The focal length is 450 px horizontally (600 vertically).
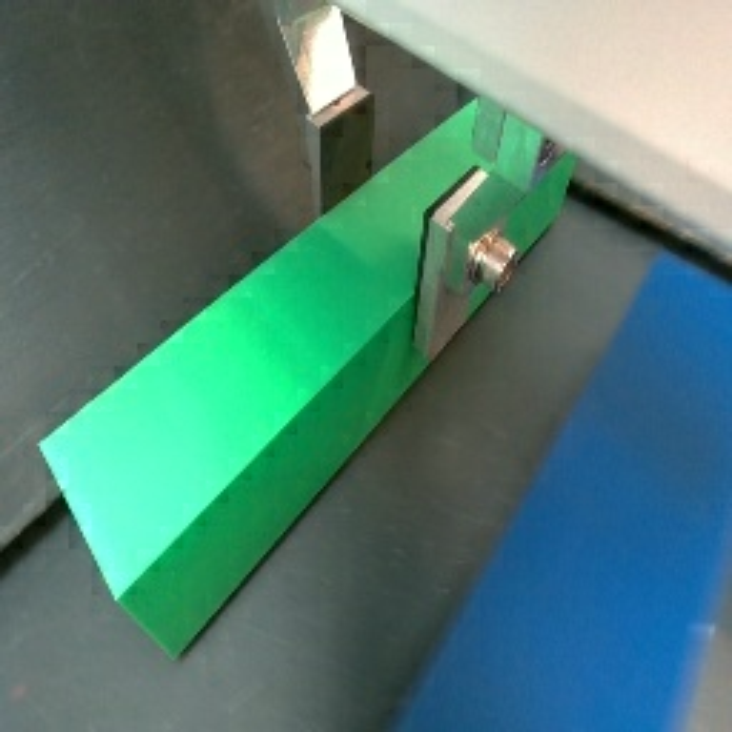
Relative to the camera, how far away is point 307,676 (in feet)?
0.38

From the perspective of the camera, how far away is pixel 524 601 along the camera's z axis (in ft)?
0.29

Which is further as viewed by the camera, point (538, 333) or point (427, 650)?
point (538, 333)

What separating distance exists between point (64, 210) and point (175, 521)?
84 millimetres

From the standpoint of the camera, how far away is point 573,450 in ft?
0.34

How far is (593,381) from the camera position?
0.375 ft

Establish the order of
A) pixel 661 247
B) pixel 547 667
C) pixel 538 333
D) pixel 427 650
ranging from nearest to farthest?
pixel 547 667 < pixel 427 650 < pixel 538 333 < pixel 661 247

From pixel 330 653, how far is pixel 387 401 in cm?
5.9

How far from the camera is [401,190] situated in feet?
0.54

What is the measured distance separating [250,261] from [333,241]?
0.04 metres

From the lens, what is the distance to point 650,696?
0.08 m

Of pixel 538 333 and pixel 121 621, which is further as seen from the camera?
pixel 538 333

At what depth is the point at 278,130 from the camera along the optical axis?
17.6 cm

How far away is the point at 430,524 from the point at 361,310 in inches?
2.08

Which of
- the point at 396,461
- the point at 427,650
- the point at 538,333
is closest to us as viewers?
the point at 427,650

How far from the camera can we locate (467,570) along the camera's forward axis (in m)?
0.13

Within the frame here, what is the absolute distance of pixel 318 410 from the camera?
126 mm

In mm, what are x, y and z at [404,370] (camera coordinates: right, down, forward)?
(16, 0, 157)

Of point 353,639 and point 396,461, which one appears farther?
point 396,461

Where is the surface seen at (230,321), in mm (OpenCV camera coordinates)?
(-38, -11, 132)

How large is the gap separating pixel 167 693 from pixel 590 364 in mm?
158

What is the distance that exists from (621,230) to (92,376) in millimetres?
220

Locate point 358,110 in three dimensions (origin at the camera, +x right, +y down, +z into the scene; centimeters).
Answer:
(0.1, -6.5, 14.8)
